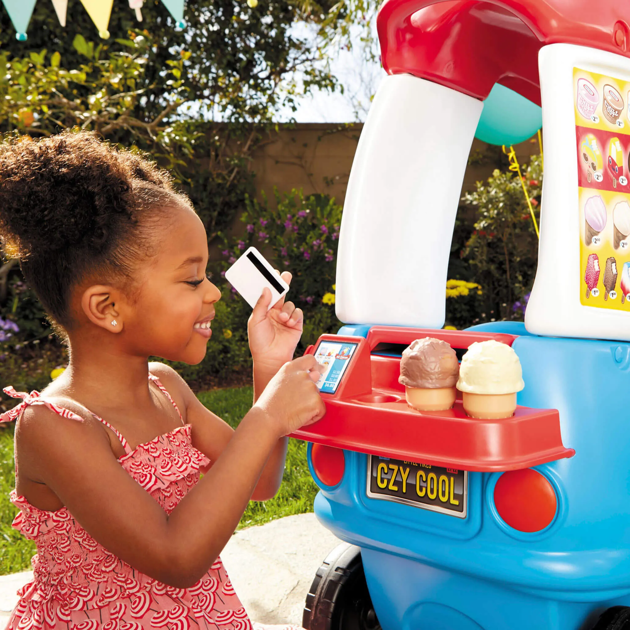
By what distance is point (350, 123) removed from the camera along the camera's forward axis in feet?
21.5

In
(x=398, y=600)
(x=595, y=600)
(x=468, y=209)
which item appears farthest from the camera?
(x=468, y=209)

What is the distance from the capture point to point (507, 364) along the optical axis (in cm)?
106

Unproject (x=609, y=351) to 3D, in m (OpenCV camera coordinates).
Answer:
(0.53, 0.07, 1.15)

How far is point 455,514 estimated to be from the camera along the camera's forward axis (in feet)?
3.92

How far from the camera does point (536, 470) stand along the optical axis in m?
1.12

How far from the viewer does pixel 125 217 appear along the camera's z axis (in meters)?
1.21

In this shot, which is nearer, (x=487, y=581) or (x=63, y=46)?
(x=487, y=581)

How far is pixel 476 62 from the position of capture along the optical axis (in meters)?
1.60

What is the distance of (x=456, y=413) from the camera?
1.13m

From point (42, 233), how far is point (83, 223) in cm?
8

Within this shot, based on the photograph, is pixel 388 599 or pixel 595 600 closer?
pixel 595 600

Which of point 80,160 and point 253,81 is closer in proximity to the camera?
point 80,160

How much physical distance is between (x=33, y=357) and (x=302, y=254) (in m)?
2.49

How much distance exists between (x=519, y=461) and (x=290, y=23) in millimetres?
6569

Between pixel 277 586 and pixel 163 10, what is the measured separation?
598cm

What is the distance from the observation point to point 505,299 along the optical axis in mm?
5715

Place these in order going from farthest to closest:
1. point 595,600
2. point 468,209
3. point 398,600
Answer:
point 468,209 > point 398,600 > point 595,600

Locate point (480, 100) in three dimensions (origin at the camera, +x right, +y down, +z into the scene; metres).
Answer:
(0.44, -0.56, 1.68)

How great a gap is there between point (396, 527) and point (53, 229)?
874 mm

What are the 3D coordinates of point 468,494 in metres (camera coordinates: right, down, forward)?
(0.28, 0.33, 1.18)

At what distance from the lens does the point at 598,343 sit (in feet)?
3.81

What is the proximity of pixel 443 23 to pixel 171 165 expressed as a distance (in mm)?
4308
